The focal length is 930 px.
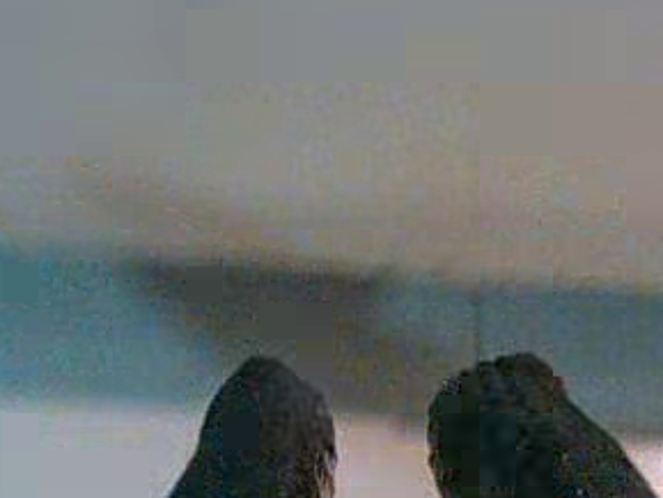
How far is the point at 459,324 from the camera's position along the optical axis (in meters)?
0.655

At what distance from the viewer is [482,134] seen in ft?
1.398

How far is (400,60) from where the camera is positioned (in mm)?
360

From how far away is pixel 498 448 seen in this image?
3.35 inches

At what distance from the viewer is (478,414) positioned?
3.63 inches

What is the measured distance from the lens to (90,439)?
604 millimetres

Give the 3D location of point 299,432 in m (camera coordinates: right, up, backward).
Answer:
(-0.003, -0.016, -0.082)

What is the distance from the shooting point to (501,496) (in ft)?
0.273

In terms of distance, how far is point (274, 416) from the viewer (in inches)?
3.24

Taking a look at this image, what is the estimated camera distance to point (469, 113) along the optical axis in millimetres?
405
